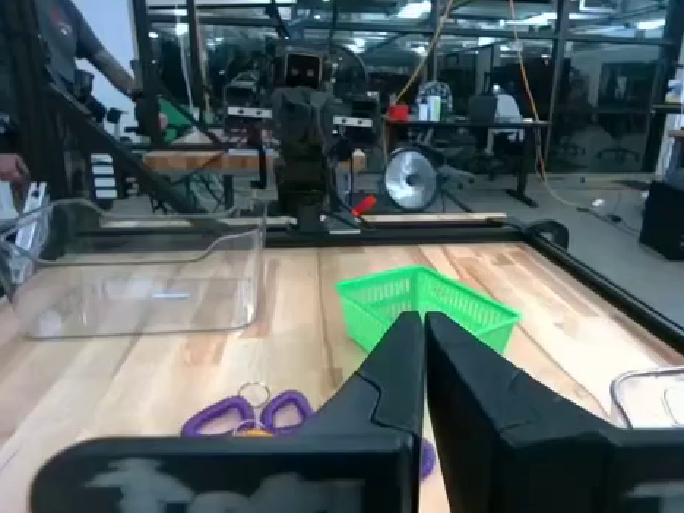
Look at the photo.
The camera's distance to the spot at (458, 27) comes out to 4.17 m.
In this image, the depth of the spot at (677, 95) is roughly 3.64 m.
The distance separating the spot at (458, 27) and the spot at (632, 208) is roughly 2.31 m.
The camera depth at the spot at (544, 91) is 4.37 m.
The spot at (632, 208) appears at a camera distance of 4.19 m.
